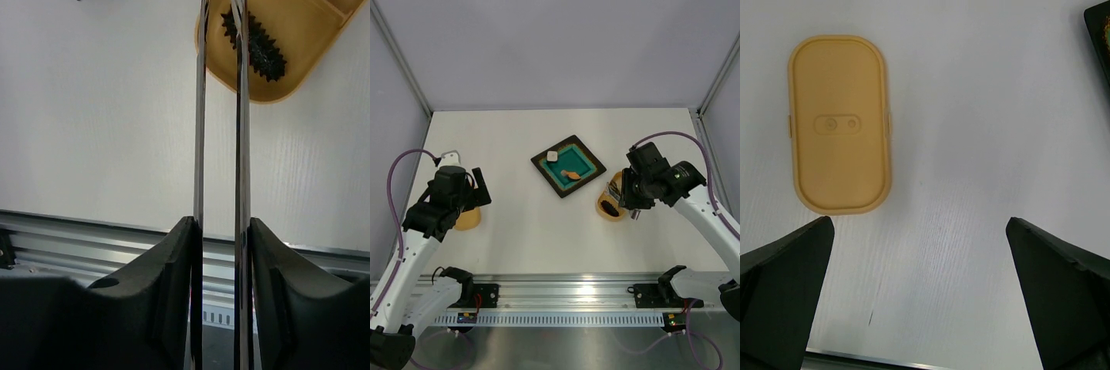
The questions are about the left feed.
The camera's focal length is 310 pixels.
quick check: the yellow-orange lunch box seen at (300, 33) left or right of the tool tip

Right

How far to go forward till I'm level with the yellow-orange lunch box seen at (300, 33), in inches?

7.7 inches

